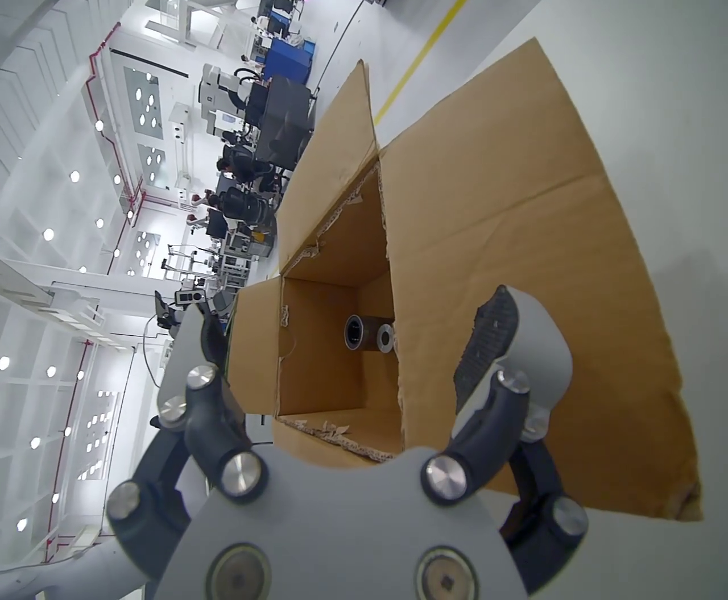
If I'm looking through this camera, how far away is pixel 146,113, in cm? The depth is 565.0 cm.
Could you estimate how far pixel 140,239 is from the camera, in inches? 251.0 in, roughly.
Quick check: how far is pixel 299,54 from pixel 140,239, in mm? I'd say 5490 mm.
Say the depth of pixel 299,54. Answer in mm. Approximately 3903 mm.
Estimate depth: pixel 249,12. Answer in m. Roughly 4.539 m from the viewpoint.
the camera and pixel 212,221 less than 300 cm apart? Nope.
